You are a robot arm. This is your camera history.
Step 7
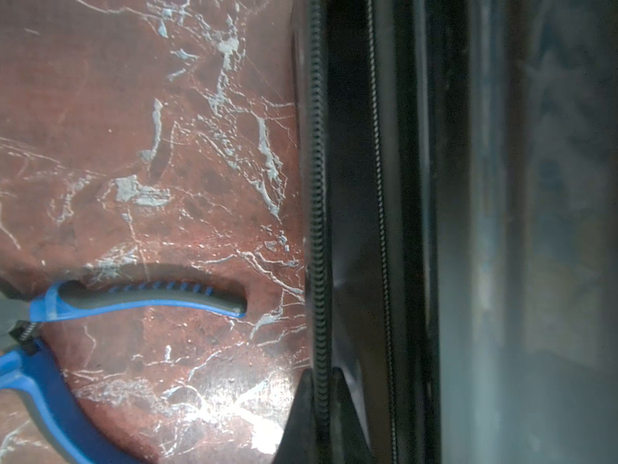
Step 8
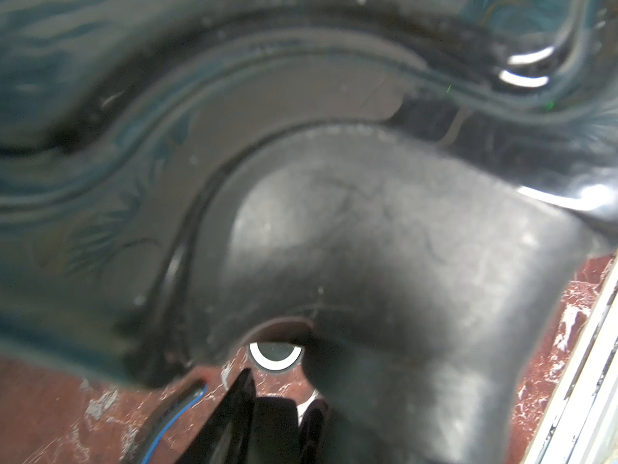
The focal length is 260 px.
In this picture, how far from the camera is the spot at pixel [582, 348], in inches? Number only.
11.8
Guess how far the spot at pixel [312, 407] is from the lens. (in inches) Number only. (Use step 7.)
2.9
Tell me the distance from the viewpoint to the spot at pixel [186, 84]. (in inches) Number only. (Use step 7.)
6.9
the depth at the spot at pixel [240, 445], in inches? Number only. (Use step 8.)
2.8
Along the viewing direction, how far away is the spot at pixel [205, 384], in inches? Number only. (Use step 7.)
7.2
